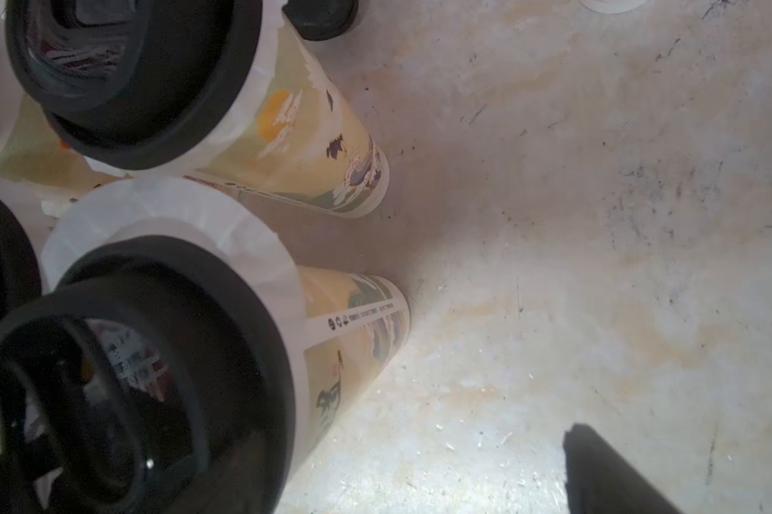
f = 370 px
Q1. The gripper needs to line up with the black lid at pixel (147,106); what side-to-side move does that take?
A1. Close to 8.1cm left.

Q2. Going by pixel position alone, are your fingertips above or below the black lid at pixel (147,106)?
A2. In the picture, the fingertips are below the black lid at pixel (147,106).

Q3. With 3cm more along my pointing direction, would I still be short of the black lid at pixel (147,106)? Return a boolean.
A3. true

